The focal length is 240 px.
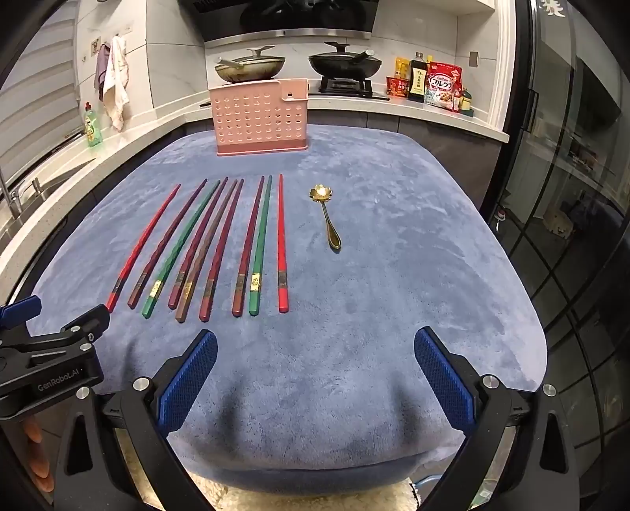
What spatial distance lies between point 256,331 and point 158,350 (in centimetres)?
8.5

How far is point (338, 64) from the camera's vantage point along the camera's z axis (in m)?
0.734

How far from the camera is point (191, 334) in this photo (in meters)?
0.169

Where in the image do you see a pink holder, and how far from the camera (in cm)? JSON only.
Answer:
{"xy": [260, 117], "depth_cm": 38.5}

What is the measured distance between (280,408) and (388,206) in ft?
0.862

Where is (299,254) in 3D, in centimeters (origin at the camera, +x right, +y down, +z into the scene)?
(-1.6, -0.9, 23.6)

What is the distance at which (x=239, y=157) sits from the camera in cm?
42.0

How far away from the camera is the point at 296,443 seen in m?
0.120

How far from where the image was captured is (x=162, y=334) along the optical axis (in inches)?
6.54

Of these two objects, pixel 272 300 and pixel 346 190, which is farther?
pixel 346 190

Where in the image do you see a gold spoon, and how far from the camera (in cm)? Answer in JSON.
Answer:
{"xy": [327, 216], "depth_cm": 28.0}

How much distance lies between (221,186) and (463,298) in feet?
1.121

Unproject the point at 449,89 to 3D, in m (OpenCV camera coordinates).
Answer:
(0.622, -0.820, 0.798)

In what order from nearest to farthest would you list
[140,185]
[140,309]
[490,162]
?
1. [140,309]
2. [140,185]
3. [490,162]

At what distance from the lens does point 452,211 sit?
30.4 cm

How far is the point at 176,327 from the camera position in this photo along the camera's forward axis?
173 millimetres

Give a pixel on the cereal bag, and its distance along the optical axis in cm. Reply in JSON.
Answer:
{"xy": [443, 89], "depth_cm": 81.1}

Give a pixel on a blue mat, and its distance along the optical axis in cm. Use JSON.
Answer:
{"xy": [393, 275], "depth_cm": 21.9}

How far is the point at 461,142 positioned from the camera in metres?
0.770

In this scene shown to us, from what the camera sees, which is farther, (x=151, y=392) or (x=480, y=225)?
(x=480, y=225)

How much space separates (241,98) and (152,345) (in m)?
0.414
